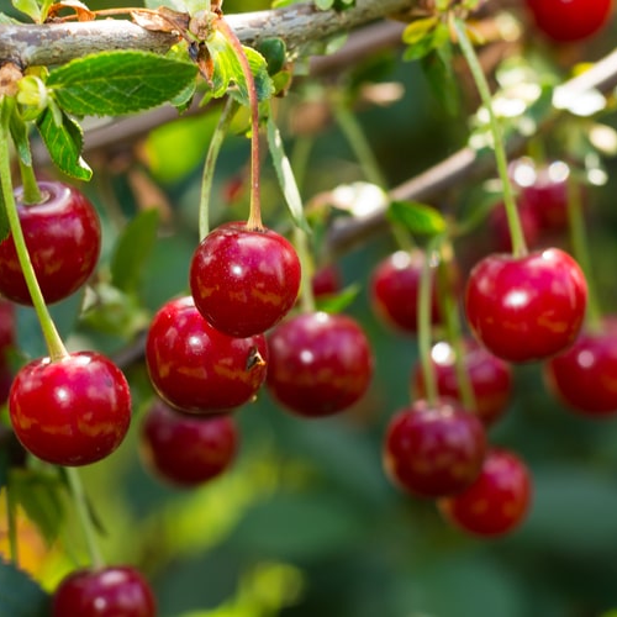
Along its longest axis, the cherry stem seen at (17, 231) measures 39 millimeters.
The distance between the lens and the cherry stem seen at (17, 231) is 300 millimeters.
